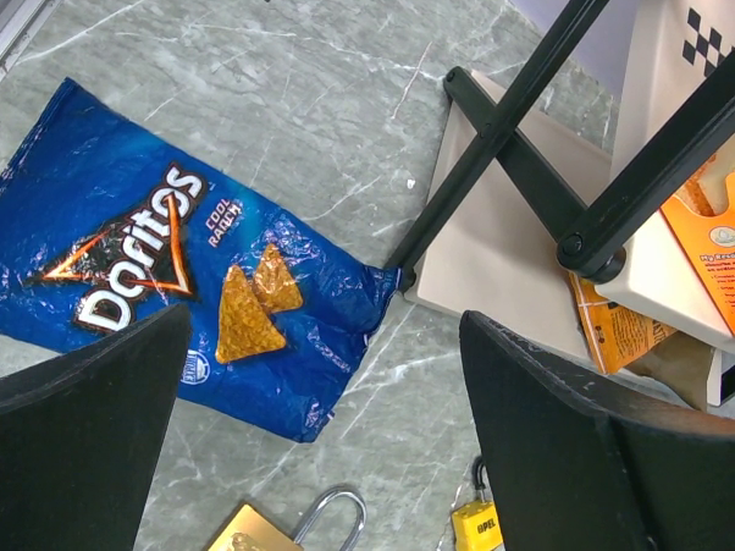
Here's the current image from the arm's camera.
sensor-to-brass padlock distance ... 36.8 cm
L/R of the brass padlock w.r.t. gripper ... left
